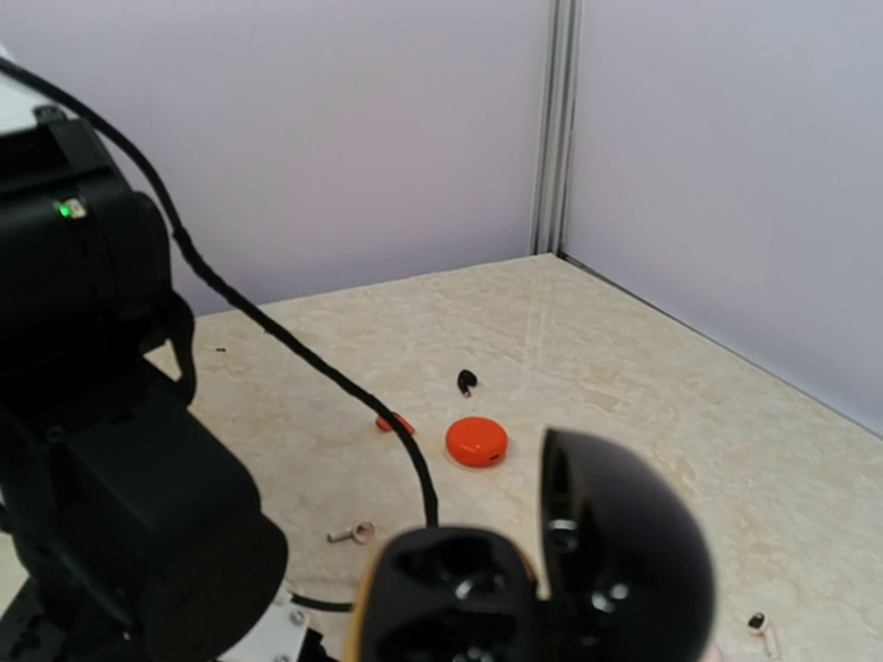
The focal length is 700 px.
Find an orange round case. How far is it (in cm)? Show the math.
Pixel: (476, 442)
Opposite edges: (446, 442), (508, 442)
Span in the image = 508 − 446 = 62 px
Physical span ≈ 4.8 cm
Distance from the camera = focal length × physical span ÷ span in the image = 700 × 4.8 ÷ 62 = 54.2 cm
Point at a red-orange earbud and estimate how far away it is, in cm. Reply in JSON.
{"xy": [382, 424], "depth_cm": 58.2}
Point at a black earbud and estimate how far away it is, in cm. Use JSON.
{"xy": [469, 382], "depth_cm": 64.3}
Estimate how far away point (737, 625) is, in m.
0.397
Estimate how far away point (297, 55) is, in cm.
74.2
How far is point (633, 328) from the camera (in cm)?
76.6
